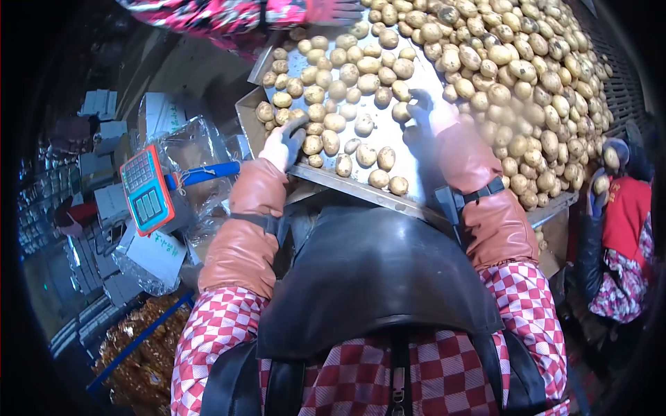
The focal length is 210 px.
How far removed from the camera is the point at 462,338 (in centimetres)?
11.8

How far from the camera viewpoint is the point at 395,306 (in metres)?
0.152

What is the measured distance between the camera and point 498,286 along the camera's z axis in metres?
0.217

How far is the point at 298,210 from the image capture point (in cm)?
129.9

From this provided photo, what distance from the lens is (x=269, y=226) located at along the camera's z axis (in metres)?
0.378

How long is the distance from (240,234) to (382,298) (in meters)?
0.263

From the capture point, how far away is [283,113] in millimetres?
487

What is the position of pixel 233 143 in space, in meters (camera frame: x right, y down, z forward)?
(-0.673, -0.381, 1.093)

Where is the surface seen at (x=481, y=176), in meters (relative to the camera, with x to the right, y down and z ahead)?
(0.213, -0.050, 0.287)

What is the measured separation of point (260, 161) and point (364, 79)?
0.301m

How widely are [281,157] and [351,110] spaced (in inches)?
8.05

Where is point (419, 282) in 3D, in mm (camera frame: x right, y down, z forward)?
(65, 68, 178)

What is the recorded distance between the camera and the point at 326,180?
497 millimetres

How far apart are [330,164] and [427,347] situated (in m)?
0.476

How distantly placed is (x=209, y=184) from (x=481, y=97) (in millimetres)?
1251

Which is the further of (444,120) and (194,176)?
(194,176)

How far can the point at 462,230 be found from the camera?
0.336m

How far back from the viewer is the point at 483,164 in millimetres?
289

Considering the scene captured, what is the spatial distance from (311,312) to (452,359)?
12.4cm
